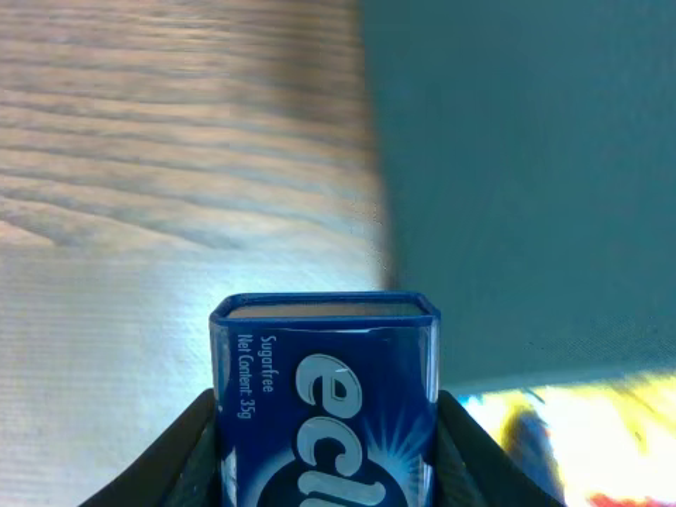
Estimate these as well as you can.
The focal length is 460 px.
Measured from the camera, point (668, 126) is 225mm away.
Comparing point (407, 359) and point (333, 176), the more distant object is point (333, 176).
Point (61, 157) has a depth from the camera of 214mm.
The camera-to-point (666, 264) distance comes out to 240mm.
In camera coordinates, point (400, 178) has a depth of 225mm.
